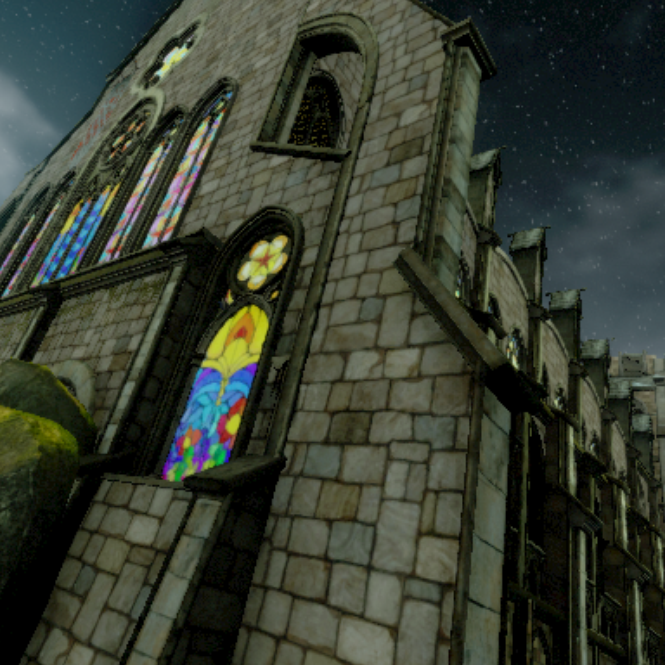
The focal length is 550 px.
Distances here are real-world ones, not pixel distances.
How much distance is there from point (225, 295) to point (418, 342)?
4778 mm

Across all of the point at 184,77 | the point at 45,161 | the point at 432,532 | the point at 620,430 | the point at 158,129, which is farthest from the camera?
the point at 620,430

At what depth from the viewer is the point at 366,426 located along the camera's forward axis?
22.2 feet

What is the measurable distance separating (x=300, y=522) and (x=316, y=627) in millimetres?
1096

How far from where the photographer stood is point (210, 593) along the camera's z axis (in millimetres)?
6081

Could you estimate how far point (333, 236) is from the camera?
28.9 feet

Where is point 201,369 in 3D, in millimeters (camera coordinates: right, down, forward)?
(-2373, 644, 9794)

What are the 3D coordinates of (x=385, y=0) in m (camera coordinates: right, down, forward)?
(1.15, -7.43, 12.10)

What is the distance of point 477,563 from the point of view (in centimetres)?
552

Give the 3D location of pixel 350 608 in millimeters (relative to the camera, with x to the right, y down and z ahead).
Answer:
(142, 2724, 5807)

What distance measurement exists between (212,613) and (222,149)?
422 inches

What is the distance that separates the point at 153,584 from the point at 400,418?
141 inches

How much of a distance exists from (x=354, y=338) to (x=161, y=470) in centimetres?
398

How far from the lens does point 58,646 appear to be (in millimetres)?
6916

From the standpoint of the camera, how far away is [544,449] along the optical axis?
17.8 m

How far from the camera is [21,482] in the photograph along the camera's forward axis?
6350mm

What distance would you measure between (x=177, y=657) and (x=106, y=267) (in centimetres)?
941

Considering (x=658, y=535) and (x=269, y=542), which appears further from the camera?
(x=658, y=535)

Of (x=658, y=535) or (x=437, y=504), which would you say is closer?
(x=437, y=504)

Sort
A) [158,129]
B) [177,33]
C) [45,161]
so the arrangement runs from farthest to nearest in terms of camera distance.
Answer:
[45,161]
[177,33]
[158,129]

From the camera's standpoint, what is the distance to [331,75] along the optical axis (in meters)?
15.7

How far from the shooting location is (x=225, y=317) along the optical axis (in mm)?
9974

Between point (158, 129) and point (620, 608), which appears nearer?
point (158, 129)
